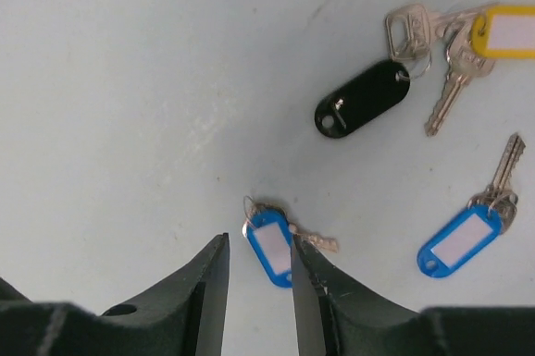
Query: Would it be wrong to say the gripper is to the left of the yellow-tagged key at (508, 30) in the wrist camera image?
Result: No.
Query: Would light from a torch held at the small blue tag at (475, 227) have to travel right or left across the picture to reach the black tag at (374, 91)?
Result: Left.
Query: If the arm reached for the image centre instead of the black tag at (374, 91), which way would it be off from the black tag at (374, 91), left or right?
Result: Left.
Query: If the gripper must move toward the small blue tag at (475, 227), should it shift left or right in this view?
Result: Right.
